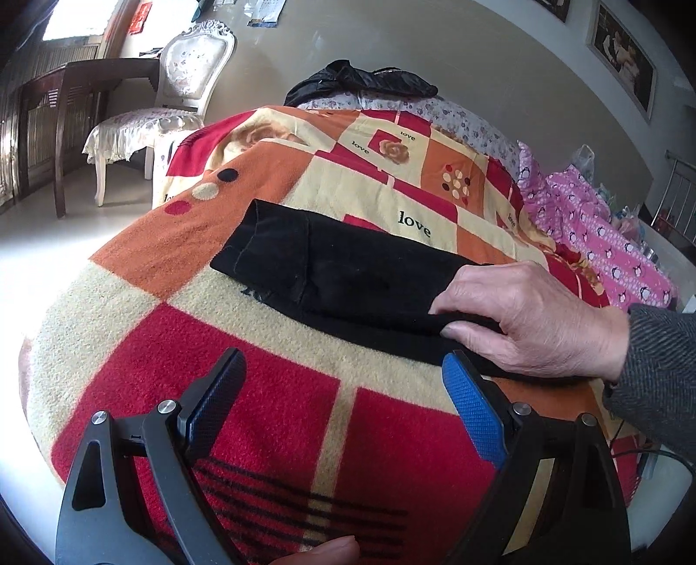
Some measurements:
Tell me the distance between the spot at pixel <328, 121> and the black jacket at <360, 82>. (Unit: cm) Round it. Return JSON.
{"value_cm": 35}

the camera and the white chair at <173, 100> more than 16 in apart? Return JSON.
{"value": true}

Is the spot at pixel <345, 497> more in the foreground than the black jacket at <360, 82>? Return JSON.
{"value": true}

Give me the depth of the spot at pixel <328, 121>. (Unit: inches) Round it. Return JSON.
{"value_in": 28}

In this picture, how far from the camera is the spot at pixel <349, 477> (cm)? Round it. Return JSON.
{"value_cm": 11}

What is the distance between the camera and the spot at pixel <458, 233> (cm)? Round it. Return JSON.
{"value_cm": 40}

